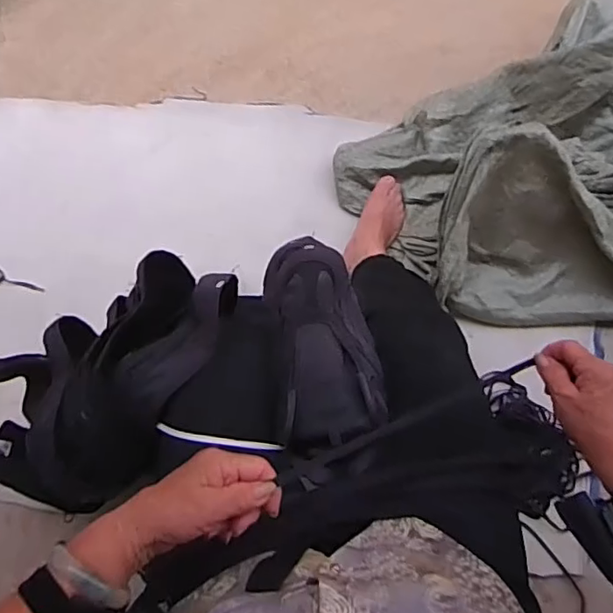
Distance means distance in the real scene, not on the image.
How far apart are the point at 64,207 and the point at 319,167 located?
49.6 cm

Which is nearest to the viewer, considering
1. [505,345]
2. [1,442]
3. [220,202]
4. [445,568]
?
[445,568]

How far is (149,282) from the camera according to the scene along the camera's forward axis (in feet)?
2.205

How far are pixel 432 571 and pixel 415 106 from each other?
853 mm

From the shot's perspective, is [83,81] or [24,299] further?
[83,81]

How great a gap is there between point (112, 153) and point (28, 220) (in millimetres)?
204

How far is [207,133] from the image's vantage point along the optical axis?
1.120 meters

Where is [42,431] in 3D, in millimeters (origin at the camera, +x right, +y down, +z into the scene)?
(-315, 149, 671)

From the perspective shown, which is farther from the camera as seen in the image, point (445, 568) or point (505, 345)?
point (505, 345)

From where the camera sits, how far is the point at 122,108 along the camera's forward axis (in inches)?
44.88

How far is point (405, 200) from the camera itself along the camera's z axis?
104.9 centimetres

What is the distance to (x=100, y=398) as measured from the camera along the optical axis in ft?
2.116

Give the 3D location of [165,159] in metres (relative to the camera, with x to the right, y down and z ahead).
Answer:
(-0.276, -0.288, 1.104)

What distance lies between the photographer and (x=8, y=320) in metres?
1.032

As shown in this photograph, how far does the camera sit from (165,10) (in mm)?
1210

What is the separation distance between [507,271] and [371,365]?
492 millimetres

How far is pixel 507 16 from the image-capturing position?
1.130m

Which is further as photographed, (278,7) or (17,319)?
(278,7)

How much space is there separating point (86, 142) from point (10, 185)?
16.6cm

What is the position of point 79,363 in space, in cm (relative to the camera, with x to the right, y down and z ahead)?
(-26.9, 6.8, 66.4)

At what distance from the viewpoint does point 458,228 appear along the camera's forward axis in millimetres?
896

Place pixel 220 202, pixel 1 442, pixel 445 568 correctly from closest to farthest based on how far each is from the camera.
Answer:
pixel 445 568
pixel 1 442
pixel 220 202

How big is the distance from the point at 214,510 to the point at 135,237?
0.776m
